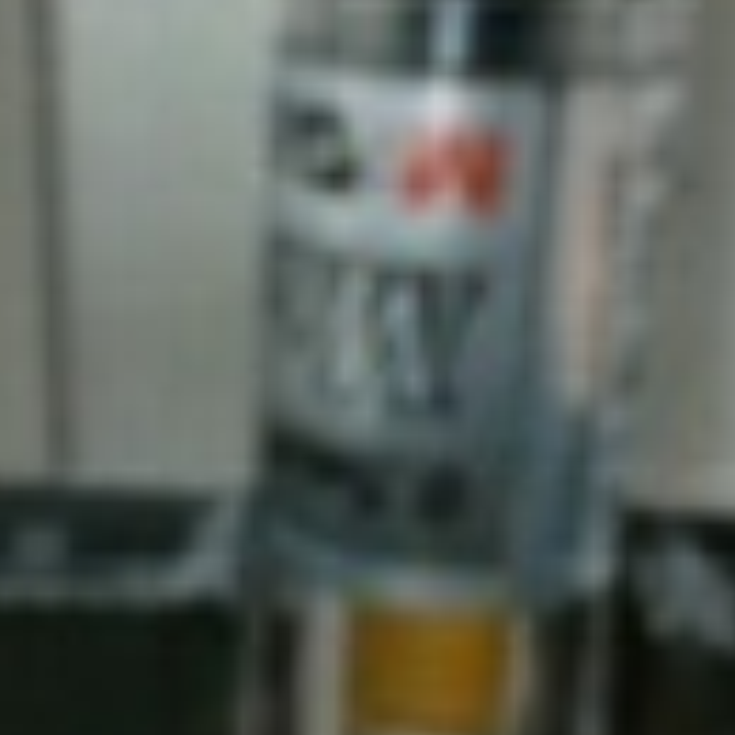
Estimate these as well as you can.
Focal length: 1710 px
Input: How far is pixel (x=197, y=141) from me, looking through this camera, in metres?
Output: 0.088 metres
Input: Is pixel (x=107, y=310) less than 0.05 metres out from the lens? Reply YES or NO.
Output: NO
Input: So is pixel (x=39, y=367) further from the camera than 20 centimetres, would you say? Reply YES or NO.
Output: NO
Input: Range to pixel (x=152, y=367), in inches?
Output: 3.7 inches
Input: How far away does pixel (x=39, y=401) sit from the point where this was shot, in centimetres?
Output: 9.4 centimetres
